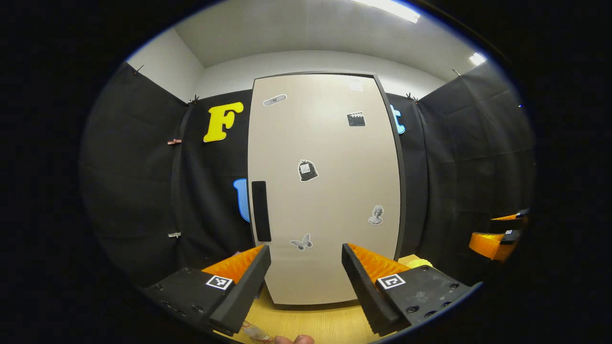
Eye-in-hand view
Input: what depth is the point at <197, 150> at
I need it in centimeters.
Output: 83.5 cm
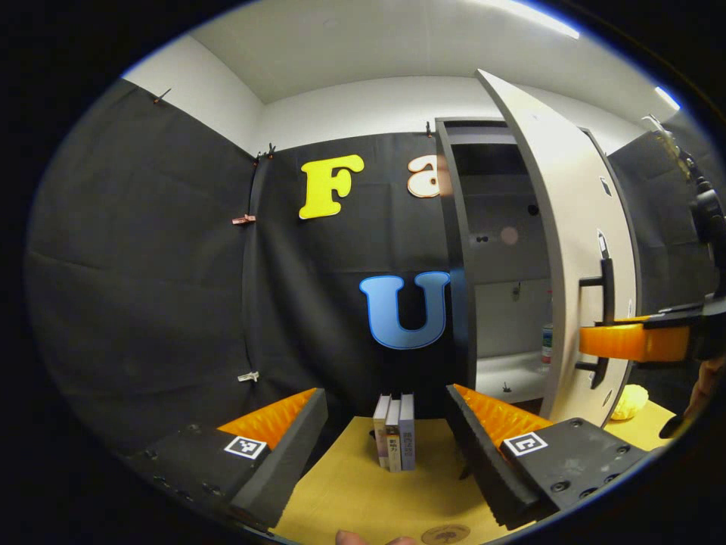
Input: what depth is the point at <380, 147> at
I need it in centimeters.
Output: 92.6 cm
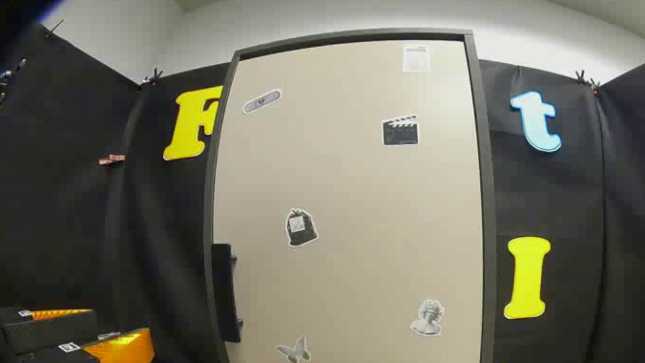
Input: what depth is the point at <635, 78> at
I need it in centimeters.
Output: 52.9 cm
